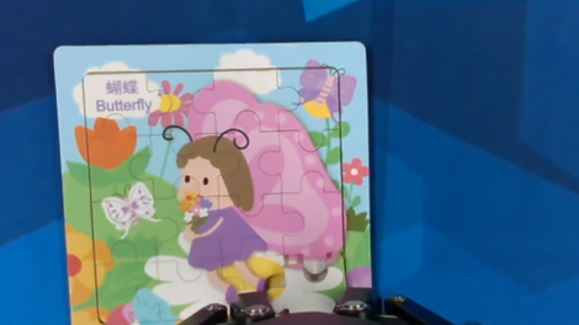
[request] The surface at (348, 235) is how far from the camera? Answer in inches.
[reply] It's 11.1 inches away.
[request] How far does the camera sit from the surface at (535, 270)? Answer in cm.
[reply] About 29.1 centimeters.
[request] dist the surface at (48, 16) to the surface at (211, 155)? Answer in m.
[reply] Roughly 0.101 meters.
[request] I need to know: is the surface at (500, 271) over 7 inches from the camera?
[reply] Yes.
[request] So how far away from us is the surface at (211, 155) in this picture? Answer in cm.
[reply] 27.4 centimeters, roughly.
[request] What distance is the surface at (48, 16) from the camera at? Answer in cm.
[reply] 26.9 centimeters or so.
